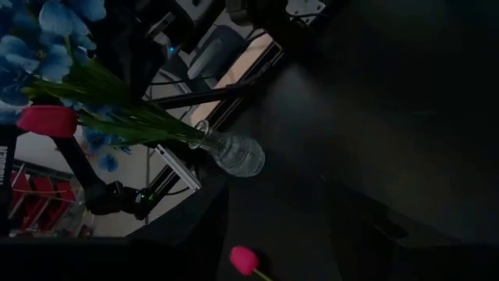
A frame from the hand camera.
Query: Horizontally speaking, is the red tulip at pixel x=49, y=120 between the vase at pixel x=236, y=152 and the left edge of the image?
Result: yes
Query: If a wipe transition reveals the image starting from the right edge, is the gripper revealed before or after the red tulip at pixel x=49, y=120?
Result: before
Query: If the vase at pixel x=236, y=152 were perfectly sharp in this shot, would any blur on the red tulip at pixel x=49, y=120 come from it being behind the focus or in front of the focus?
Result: in front of the focus
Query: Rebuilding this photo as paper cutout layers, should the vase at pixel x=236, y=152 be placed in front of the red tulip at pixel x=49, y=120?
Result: no
